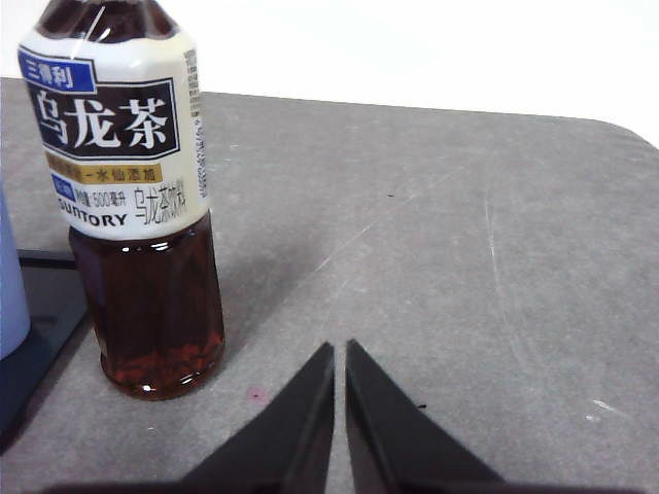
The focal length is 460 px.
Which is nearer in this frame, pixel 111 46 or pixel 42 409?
pixel 111 46

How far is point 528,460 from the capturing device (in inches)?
9.11

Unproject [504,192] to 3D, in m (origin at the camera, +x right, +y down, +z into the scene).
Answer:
(0.173, -0.055, 0.484)

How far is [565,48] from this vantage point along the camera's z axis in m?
0.646

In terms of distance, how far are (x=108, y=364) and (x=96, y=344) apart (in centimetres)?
4.2

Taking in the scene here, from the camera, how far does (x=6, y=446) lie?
214 mm

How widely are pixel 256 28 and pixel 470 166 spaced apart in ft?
1.122

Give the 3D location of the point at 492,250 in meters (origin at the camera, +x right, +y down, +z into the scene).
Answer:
(0.130, 0.004, 0.390)

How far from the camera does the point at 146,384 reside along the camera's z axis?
9.23 inches

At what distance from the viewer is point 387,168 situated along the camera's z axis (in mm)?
512

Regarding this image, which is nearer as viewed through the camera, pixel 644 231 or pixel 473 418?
pixel 473 418

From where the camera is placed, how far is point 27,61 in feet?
0.510

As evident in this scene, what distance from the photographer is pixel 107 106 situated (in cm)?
15.8

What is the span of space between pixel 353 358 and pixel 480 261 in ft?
0.950

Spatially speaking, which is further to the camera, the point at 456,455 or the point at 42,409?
the point at 42,409

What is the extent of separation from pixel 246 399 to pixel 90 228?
120mm

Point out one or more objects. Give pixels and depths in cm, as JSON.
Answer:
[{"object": "cup", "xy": [11, 289], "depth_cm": 24.3}, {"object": "tray", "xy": [31, 341], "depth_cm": 26.2}]

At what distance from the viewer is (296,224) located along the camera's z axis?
399 millimetres
